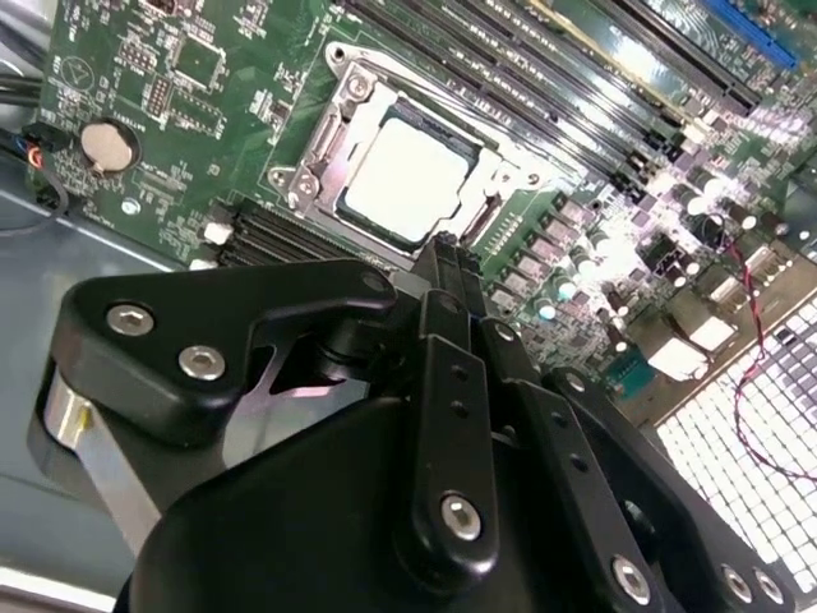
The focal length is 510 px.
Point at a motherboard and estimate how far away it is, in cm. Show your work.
Location: (594, 143)
Edges: (78, 197), (787, 197)
Size in the image = 787 - 78 = 709 px
Real size ≈ 31.4 cm
Distance = focal length × real size / size in the image = 510 × 31.4 / 709 = 22.6 cm
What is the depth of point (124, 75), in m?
0.197
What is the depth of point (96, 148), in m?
0.206
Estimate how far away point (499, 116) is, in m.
0.202
